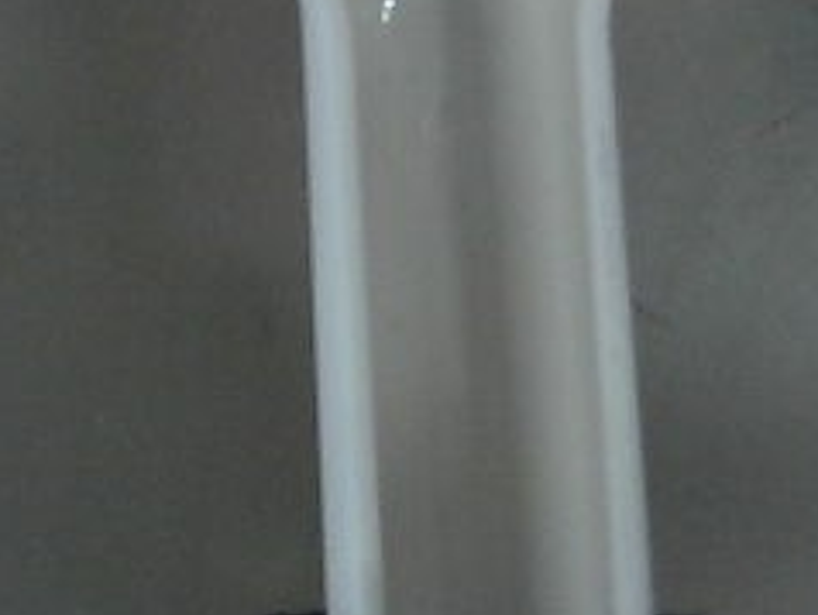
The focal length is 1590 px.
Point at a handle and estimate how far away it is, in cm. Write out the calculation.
Location: (493, 613)
Edges: (320, 436), (633, 421)
Span in the image = sqrt((633 - 320)**2 + (436 - 421)**2) = 313 px
Actual span ~ 3.1 cm
Distance from the camera = focal length * actual span / span in the image = 1590 * 3.1 / 313 = 15.7 cm
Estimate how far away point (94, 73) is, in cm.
25.3
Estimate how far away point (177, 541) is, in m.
0.252
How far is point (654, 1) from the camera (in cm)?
25.6
